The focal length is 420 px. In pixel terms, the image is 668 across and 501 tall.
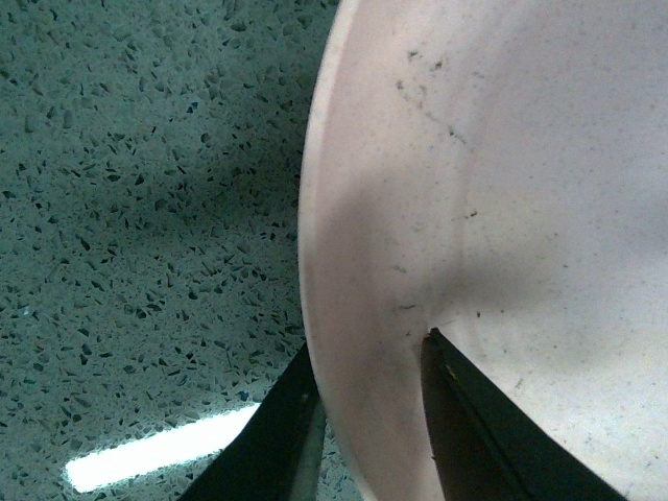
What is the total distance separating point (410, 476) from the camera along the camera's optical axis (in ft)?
0.302

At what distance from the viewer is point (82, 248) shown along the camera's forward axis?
0.099 meters

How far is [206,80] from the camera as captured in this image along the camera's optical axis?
0.093m

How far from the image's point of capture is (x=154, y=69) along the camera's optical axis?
0.092 m

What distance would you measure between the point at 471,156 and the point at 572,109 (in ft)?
0.084

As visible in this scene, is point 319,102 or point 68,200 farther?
point 68,200

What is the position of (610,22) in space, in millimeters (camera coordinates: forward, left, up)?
(91, -61, 52)

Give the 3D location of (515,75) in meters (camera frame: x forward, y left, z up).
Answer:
(0.092, -0.040, 0.040)

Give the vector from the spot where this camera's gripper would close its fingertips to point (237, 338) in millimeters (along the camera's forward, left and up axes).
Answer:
(2, 33, 1)

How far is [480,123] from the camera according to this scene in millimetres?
94

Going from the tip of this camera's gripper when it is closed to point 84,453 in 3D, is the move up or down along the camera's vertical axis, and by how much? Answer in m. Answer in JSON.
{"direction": "down", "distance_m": 0.030}

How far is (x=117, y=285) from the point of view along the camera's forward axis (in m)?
0.101

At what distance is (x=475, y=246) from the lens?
0.099 metres

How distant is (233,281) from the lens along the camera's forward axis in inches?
4.01

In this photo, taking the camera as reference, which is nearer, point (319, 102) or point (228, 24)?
point (319, 102)

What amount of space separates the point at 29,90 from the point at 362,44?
76mm

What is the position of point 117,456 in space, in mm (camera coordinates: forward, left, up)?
(108, 57, -52)

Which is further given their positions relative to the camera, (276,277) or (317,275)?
(276,277)

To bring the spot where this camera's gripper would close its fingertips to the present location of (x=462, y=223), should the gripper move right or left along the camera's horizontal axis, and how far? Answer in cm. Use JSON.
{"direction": "right", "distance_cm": 2.2}

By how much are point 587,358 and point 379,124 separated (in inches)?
3.15

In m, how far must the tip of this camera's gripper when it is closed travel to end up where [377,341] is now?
0.009

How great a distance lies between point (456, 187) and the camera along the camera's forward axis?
0.096 meters

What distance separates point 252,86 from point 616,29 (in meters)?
0.082

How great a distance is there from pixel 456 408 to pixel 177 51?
0.095 m
